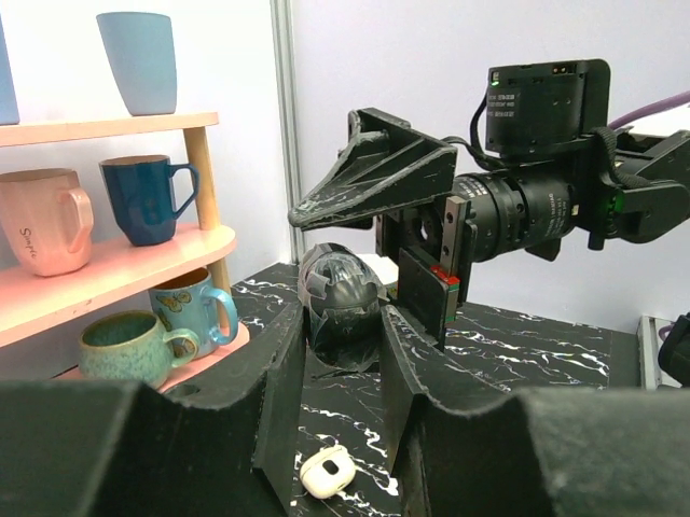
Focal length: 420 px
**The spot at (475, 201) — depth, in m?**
0.249 m

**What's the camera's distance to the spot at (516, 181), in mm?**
262 mm

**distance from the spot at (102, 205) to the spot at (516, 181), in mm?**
615 mm

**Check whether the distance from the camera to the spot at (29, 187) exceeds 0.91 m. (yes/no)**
No

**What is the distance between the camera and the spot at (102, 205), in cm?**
64.2 cm

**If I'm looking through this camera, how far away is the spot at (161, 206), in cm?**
55.1 cm

